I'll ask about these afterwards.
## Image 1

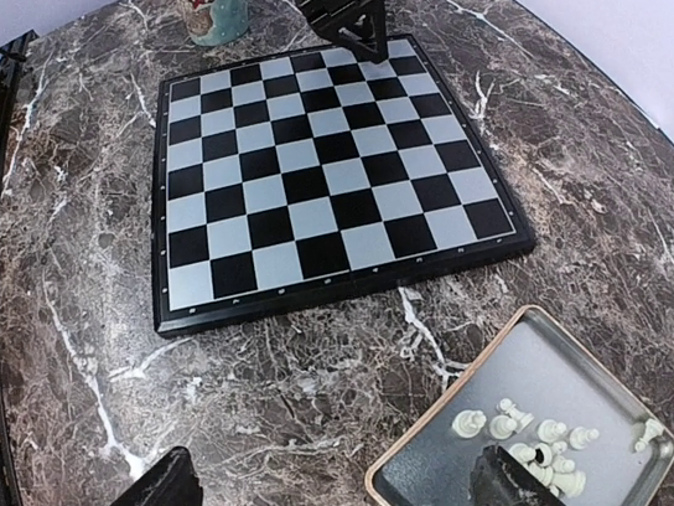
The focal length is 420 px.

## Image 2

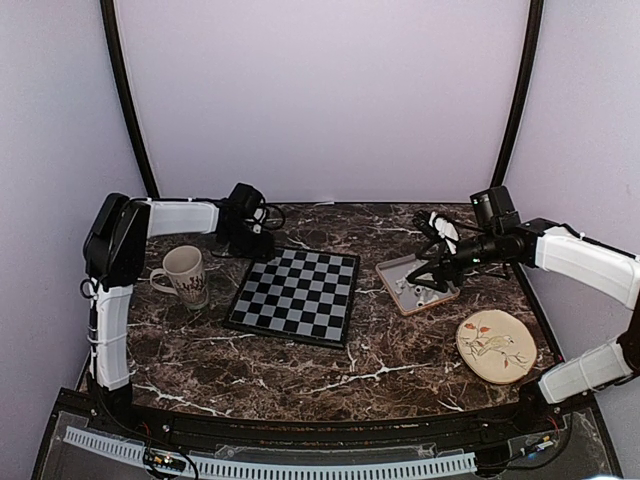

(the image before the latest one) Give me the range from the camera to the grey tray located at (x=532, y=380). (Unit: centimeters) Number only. 26
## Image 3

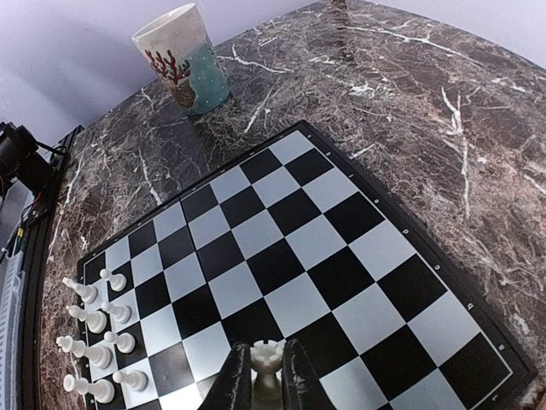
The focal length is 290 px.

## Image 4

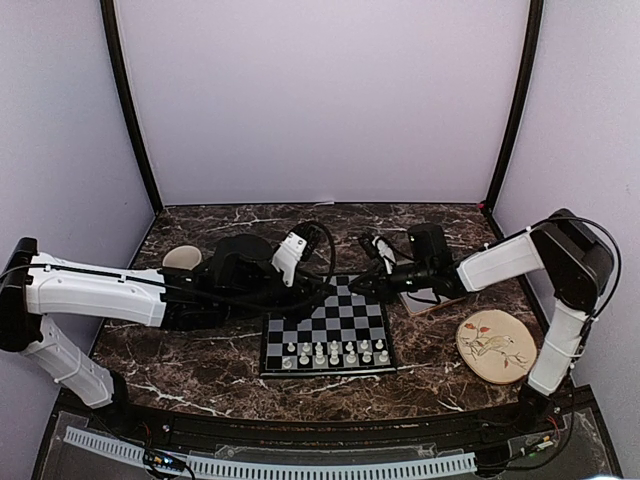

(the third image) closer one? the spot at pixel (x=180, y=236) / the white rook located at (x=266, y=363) white rook located at (x=266, y=363)
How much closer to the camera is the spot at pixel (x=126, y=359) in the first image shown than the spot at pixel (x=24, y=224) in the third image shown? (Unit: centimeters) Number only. 13
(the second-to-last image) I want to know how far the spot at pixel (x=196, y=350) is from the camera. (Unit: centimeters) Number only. 17
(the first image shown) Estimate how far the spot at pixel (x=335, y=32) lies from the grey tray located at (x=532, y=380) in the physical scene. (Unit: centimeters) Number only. 31
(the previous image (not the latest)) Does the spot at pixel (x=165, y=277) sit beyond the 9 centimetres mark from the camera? yes
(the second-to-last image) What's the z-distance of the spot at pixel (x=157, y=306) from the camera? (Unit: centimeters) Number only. 20
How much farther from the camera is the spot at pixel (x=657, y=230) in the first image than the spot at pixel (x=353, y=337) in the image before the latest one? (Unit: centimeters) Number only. 17
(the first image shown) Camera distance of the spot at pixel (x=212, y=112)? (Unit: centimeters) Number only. 37
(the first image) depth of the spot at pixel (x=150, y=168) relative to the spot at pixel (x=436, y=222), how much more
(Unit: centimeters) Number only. 6
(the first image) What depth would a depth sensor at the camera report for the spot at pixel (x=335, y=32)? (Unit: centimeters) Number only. 33
